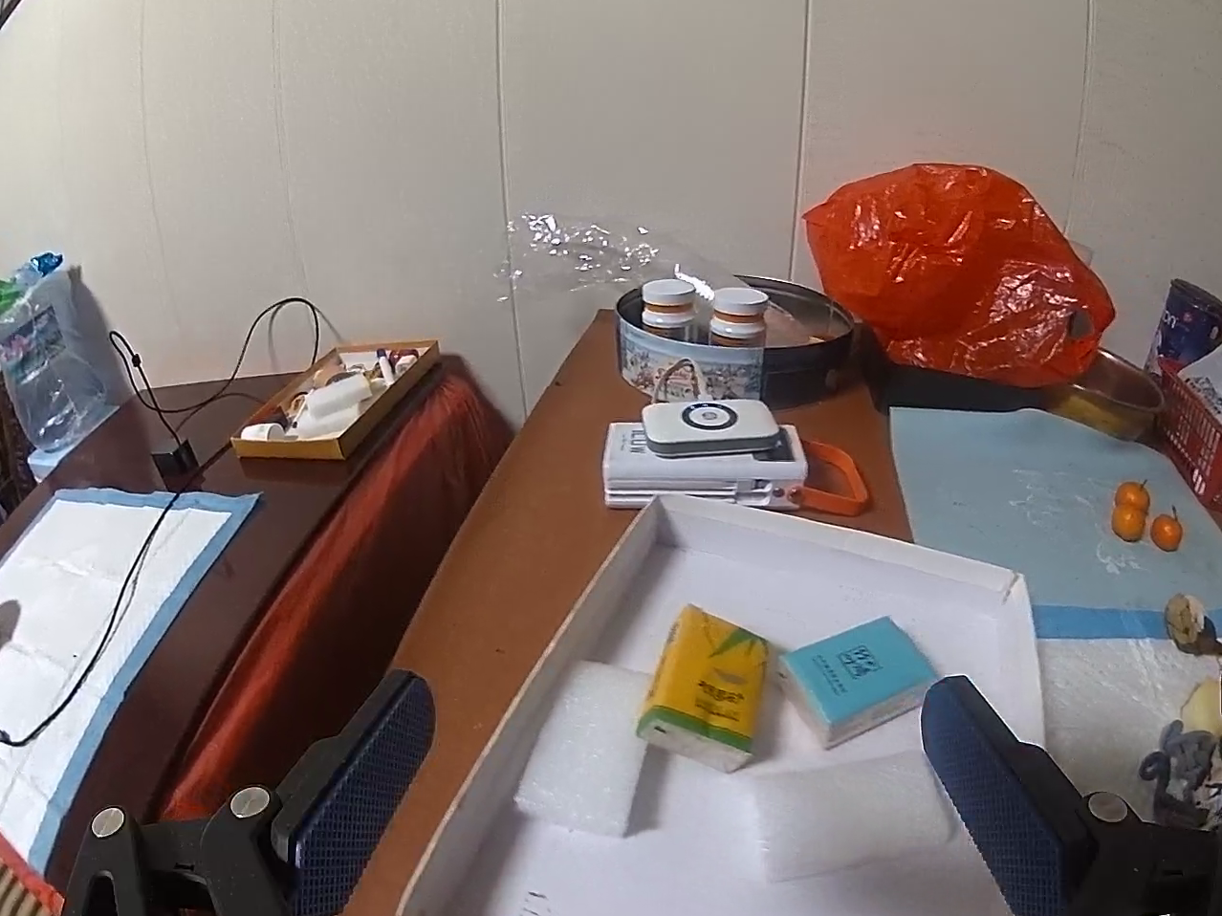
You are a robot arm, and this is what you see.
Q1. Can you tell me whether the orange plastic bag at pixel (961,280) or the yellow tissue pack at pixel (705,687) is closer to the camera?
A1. The yellow tissue pack

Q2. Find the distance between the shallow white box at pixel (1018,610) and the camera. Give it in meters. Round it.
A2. Approx. 0.32 meters

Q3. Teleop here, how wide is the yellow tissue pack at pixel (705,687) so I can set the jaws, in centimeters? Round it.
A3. Approx. 5 centimeters

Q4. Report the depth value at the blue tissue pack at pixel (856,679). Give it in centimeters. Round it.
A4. Approx. 29 centimeters

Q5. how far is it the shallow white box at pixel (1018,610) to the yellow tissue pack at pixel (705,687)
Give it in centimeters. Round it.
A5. Approx. 20 centimeters

